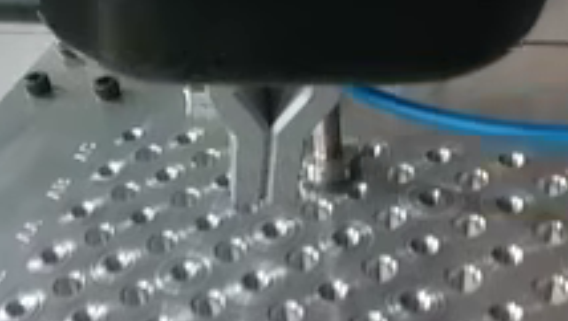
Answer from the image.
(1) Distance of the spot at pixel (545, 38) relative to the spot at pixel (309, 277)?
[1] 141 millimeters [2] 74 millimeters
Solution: [1]
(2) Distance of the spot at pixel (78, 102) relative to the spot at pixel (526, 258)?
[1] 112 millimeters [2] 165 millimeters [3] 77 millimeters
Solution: [2]
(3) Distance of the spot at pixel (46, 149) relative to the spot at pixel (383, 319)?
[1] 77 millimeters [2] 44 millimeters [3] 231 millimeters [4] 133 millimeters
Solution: [4]
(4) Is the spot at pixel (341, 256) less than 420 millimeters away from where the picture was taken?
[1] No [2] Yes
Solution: [2]
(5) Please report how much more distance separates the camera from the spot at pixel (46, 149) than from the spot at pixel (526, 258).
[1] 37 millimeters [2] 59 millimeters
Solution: [2]
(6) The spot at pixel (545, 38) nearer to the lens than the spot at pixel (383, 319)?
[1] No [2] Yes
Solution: [1]
